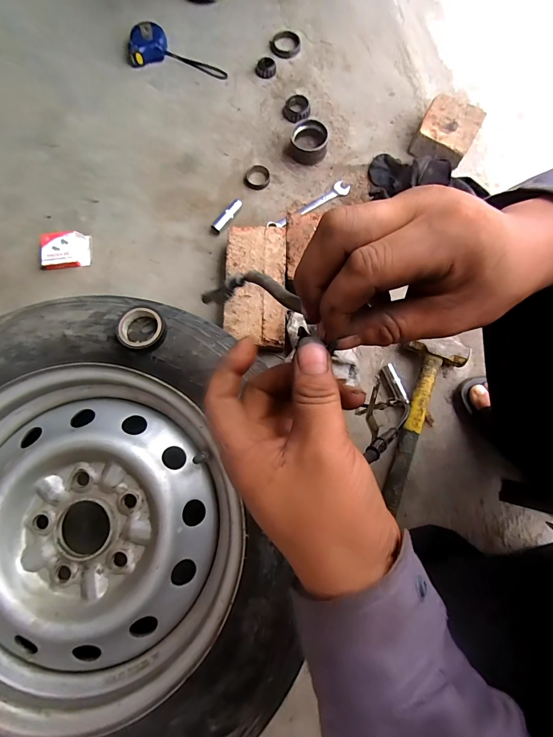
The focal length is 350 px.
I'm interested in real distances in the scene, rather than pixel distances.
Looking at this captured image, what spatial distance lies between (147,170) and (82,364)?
49.6cm

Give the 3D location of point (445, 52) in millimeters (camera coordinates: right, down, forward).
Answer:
(502, -937, 1045)

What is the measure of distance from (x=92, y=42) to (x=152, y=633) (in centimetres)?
114.4

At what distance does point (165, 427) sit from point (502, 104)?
138.0 cm

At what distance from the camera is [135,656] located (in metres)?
0.430

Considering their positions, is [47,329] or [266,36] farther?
[266,36]

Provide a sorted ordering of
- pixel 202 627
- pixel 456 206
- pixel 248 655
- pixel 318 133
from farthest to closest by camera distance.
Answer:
1. pixel 318 133
2. pixel 202 627
3. pixel 248 655
4. pixel 456 206

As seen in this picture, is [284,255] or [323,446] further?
[284,255]

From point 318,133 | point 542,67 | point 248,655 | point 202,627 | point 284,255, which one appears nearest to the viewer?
point 248,655

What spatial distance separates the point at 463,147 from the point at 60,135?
827 mm

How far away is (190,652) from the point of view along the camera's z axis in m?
0.403

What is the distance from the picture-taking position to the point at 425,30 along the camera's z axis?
32.41 inches

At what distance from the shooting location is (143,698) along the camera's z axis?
39.4 centimetres

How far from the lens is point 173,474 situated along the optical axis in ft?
1.488

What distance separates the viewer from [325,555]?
0.162 meters

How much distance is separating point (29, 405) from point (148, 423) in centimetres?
16.2

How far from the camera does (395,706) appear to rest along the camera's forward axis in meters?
0.152

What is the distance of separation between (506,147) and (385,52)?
57.3cm

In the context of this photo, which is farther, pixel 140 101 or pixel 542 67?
pixel 542 67

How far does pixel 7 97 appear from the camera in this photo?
0.746 metres

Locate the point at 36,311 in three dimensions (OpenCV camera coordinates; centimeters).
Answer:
(-31.4, -7.4, 46.2)

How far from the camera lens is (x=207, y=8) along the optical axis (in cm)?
81.2

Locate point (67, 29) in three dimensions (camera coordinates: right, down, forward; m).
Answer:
(-0.468, -0.758, 0.788)
